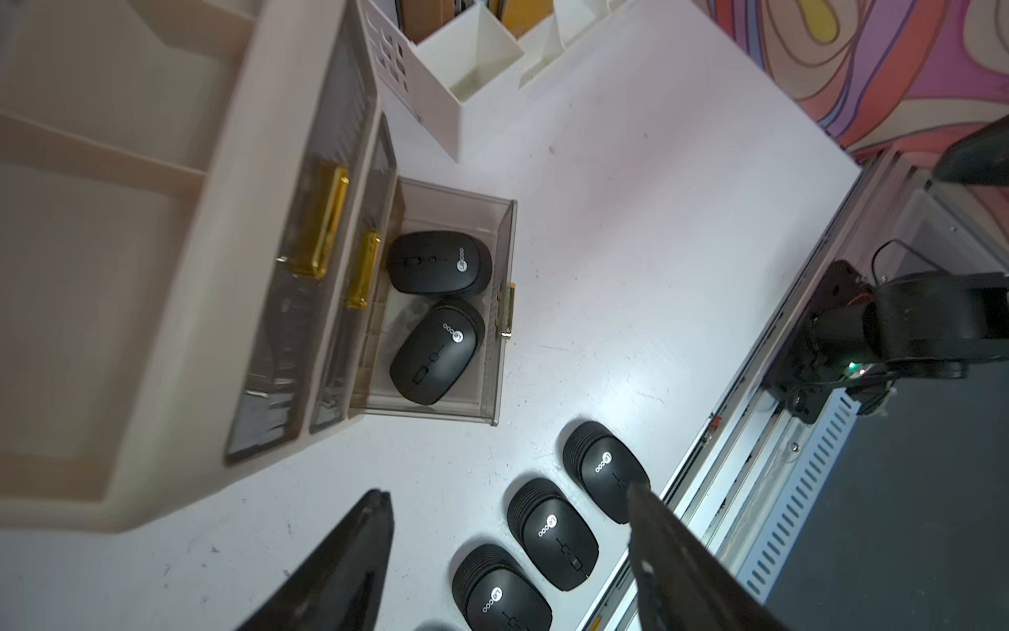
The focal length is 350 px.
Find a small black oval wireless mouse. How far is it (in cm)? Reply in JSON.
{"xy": [604, 467], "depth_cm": 34.1}
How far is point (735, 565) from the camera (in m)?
0.367
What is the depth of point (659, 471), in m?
0.378
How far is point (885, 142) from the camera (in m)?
0.503
